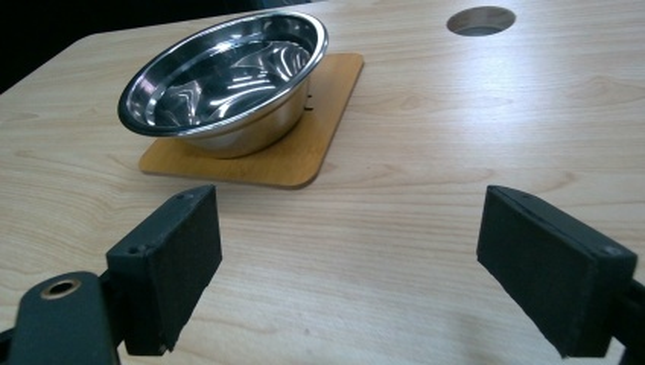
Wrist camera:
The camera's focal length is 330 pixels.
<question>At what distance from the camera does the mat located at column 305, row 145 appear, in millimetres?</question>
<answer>206</answer>
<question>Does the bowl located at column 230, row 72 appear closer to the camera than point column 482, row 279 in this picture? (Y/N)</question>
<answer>N</answer>
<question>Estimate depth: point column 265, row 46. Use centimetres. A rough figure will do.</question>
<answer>25</answer>
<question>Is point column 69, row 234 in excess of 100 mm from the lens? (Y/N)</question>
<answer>Y</answer>
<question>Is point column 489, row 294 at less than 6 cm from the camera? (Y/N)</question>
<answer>N</answer>
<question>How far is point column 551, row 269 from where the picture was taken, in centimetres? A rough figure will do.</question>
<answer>7</answer>
